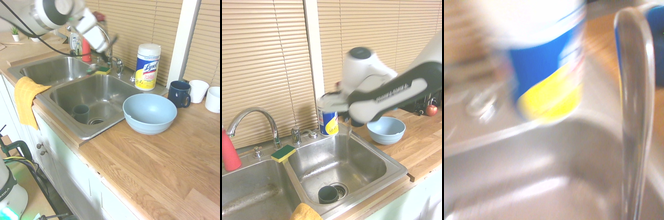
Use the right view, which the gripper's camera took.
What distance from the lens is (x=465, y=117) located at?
15.92 inches

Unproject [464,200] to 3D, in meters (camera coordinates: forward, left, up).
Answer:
(0.342, 0.109, -0.112)

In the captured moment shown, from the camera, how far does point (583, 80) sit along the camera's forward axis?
445mm

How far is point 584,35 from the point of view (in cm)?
49.7

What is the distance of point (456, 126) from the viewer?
0.40 metres

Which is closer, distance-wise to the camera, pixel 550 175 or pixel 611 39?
pixel 550 175

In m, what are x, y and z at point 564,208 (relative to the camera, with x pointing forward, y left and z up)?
(0.339, -0.013, -0.119)

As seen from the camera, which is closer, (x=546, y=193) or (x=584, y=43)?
(x=546, y=193)

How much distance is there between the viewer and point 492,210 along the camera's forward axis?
0.34 metres

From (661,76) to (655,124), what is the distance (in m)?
0.07

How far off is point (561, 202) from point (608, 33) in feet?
1.01

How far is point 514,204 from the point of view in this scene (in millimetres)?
340

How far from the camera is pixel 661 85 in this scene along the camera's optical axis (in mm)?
432

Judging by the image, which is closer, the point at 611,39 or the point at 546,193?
the point at 546,193

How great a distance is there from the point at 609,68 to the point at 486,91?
20.0cm

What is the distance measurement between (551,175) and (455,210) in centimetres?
12.2

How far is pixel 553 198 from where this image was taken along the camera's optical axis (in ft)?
1.13

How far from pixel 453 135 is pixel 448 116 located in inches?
1.33

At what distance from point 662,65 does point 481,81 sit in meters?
0.27

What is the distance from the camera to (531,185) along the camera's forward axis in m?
0.35

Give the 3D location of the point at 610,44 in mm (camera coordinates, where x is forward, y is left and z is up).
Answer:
(486, -98, 114)
